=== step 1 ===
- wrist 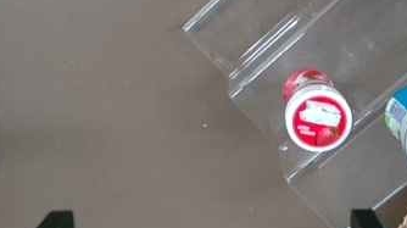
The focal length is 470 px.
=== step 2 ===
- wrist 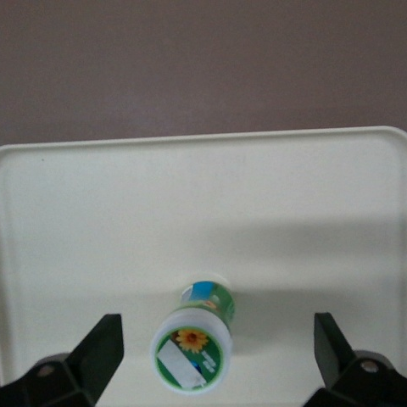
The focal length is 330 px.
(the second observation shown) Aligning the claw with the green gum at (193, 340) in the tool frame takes 2 centimeters left and 5 centimeters down.
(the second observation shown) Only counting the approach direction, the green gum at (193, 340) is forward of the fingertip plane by 6 centimeters.
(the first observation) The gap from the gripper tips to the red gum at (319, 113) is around 24 centimeters.
